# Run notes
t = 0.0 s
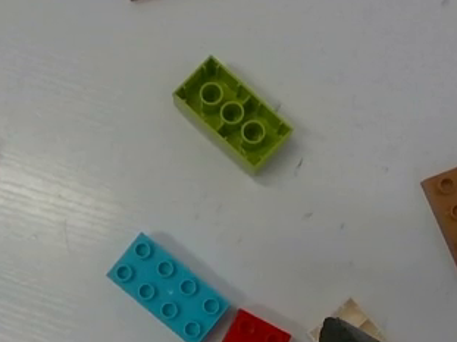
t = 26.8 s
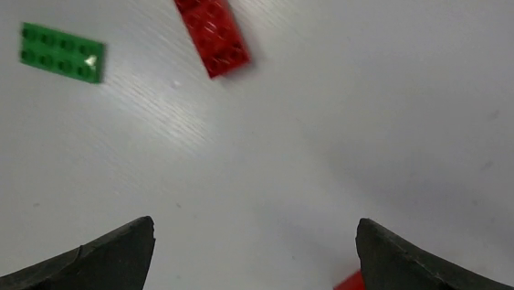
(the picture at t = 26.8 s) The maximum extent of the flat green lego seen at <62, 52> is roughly 6.7 cm.
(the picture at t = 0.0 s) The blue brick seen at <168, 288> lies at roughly 31.5 cm from the camera.
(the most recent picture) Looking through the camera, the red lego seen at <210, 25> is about 24.5 cm away.
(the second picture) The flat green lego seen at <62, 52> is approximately 3.2 cm in width.
